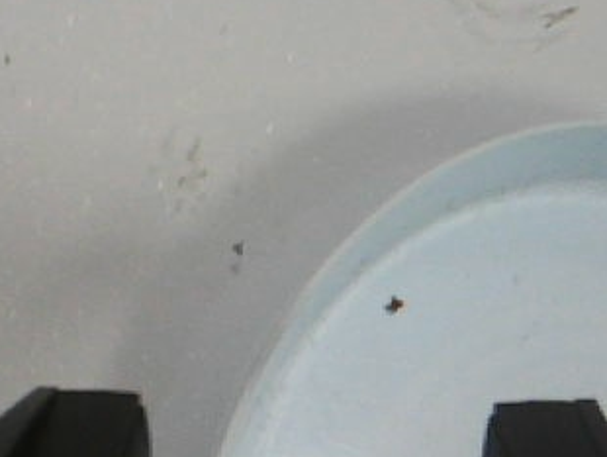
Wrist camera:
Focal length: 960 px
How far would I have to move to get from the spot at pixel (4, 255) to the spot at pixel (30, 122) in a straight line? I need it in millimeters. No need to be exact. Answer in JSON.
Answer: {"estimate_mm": 24}
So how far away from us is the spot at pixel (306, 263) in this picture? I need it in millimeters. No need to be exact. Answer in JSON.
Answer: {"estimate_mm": 194}
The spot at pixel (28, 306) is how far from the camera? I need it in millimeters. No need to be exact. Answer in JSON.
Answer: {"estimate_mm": 173}
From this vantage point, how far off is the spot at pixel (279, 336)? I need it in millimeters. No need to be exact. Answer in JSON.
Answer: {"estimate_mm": 189}
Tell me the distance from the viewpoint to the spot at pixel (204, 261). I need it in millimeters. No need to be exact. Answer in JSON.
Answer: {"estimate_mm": 186}
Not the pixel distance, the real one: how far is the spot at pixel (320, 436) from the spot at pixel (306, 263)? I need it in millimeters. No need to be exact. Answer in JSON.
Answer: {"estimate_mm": 35}
